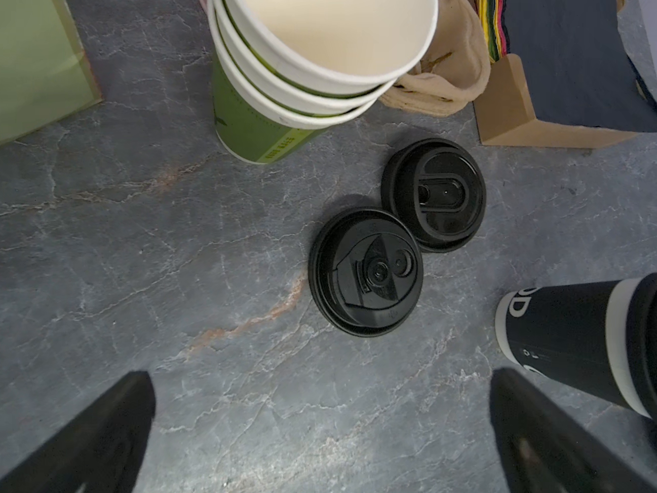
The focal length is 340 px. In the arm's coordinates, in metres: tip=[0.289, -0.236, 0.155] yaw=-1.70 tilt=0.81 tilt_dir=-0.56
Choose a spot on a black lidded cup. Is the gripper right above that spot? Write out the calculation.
Black lidded cup: pixel (569, 334)
Going straight down, the gripper lands at: (222, 336)
Error right in the picture ≈ 0.232 m
Error up in the picture ≈ -0.004 m
Picture right, in the arm's axes = (cos(yaw), sin(yaw)) = (cos(-1.70), sin(-1.70)) = (-0.129, -0.992)
Picture up, in the arm's axes = (-sin(yaw), cos(yaw)) = (0.992, -0.129)
Move = error right * picture right + error up * picture up = 0.232 * (-0.129, -0.992) + (-0.004) * (0.992, -0.129) = (-0.034, -0.230) m
Goal = tip + move = (0.289, -0.236) + (-0.034, -0.230) = (0.255, -0.466) m
Length of the move = sqrt((-0.034)^2 + (-0.230)^2) = 0.232 m
Lined up (within 0.02 m)? 0.232 >= 0.02, so no
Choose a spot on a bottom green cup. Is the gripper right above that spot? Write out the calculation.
Bottom green cup: pixel (259, 135)
Going straight down, the gripper lands at: (222, 336)
Error right in the picture ≈ 0.002 m
Error up in the picture ≈ 0.101 m
Picture right, in the arm's axes = (cos(yaw), sin(yaw)) = (cos(-1.70), sin(-1.70)) = (-0.129, -0.992)
Picture up, in the arm's axes = (-sin(yaw), cos(yaw)) = (0.992, -0.129)
Move = error right * picture right + error up * picture up = 0.002 * (-0.129, -0.992) + 0.101 * (0.992, -0.129) = (0.100, -0.015) m
Goal = tip + move = (0.289, -0.236) + (0.100, -0.015) = (0.389, -0.251) m
Length of the move = sqrt(0.100^2 + (-0.015)^2) = 0.101 m
Lined up (within 0.02 m)? 0.101 >= 0.02, so no
